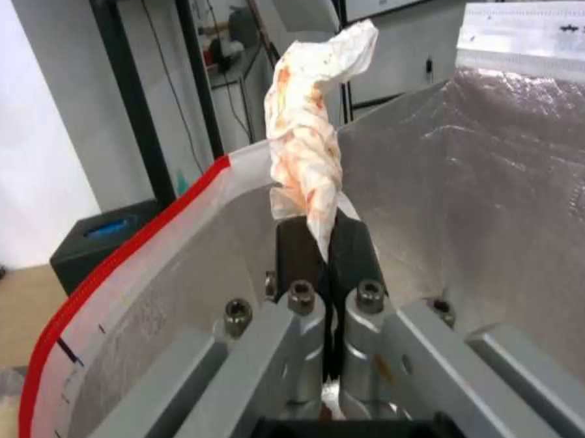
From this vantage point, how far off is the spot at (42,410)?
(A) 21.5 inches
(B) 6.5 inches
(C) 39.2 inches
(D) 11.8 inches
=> B
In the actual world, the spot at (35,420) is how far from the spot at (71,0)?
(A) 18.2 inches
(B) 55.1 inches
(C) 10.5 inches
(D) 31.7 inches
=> D
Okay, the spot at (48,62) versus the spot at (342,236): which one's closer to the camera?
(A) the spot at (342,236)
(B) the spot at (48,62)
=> A
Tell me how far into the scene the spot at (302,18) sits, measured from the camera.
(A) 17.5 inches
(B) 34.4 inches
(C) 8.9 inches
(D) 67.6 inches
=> D
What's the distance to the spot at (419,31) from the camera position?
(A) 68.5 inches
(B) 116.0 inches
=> B
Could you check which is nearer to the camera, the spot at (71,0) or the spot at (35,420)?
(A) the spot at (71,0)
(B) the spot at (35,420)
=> B
